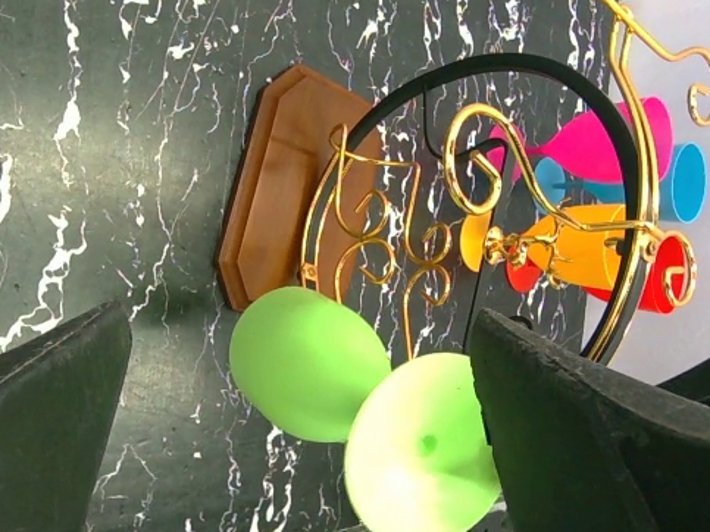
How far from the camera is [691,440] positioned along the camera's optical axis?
69 millimetres

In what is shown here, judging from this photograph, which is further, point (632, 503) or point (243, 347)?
point (243, 347)

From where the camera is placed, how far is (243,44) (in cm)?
45.7

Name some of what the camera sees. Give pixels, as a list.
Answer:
- wine glass rack (285, 168)

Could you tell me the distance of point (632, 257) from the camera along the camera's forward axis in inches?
11.43

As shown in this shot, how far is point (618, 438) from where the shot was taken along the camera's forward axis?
0.082 metres

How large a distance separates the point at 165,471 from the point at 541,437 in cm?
40.7

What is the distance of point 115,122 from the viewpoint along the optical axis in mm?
396

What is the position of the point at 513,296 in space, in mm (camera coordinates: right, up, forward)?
(195, -37, 734)

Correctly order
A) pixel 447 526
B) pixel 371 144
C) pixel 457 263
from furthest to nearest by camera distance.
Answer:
pixel 457 263
pixel 371 144
pixel 447 526

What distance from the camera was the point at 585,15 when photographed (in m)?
0.787

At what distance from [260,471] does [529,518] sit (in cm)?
43.3

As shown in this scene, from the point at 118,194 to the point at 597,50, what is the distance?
69.8cm

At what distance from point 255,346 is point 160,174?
0.580ft

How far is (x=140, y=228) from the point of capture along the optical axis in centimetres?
41.5

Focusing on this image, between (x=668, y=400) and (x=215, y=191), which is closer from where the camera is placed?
(x=668, y=400)

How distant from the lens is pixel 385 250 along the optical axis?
578 mm

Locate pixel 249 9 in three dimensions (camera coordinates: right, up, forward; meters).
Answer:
(-0.087, 0.210, 0.458)
